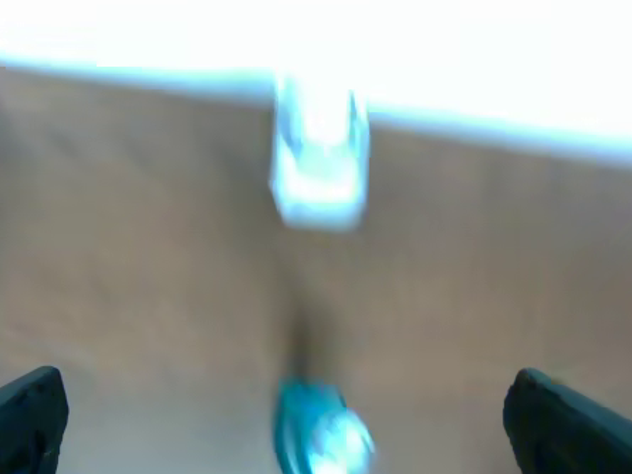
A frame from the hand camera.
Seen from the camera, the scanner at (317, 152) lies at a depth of 49 cm.
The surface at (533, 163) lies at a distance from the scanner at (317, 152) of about 33 cm.
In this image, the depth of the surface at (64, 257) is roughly 46 cm.
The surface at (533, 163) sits 64 cm from the camera.
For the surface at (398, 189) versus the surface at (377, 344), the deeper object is the surface at (398, 189).
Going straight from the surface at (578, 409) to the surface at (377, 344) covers 43 cm.
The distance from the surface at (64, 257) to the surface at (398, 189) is 39 cm.
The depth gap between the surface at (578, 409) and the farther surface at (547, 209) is 54 cm.
